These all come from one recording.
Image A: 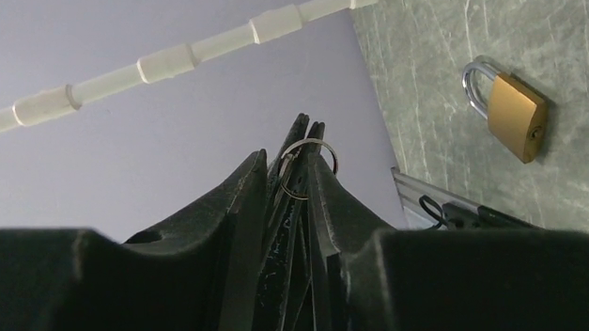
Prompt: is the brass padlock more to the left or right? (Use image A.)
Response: right

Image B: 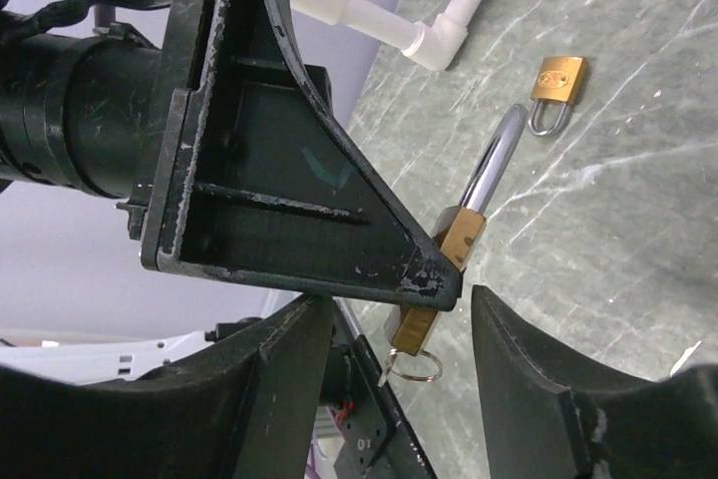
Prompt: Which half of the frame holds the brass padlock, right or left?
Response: right

